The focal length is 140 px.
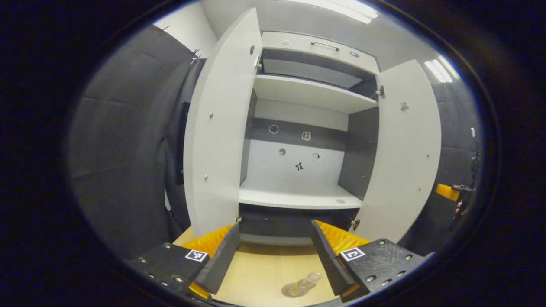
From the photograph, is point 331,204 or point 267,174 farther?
point 267,174

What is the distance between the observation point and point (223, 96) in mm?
211

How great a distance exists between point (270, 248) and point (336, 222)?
1.190 feet

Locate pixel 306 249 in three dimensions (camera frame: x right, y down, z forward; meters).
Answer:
(0.162, 0.532, 0.505)

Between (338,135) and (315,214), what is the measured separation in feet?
1.667

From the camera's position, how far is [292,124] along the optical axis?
692 millimetres

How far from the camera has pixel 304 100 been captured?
60.6cm

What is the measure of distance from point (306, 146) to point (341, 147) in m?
0.202

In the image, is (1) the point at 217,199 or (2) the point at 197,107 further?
(1) the point at 217,199

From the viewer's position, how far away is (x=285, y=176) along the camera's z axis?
71.5 centimetres

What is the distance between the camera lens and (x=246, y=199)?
430 millimetres

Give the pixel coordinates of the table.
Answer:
[265,269]

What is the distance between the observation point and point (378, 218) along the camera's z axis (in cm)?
32.4

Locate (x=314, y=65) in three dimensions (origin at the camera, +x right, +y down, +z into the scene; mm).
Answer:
(180, -438, 468)

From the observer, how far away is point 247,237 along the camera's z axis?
44.0 cm

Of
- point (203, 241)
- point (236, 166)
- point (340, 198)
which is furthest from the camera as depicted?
point (340, 198)

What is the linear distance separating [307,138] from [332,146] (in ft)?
0.487

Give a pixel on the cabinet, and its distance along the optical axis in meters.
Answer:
(300,140), 0.698 meters

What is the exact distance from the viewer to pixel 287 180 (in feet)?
2.340
